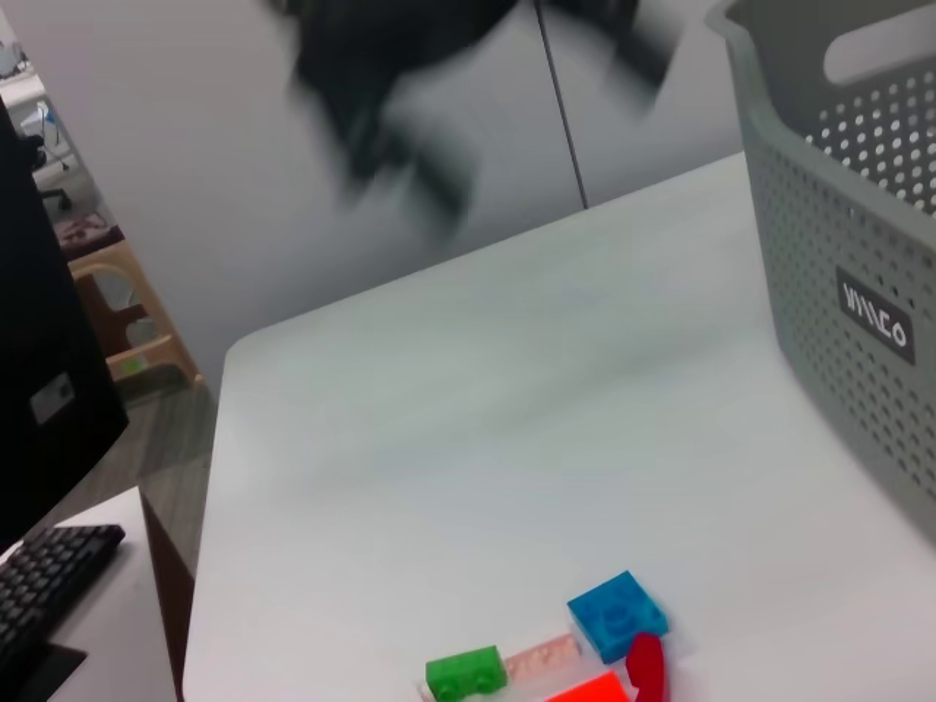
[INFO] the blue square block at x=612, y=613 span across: 0.032 m
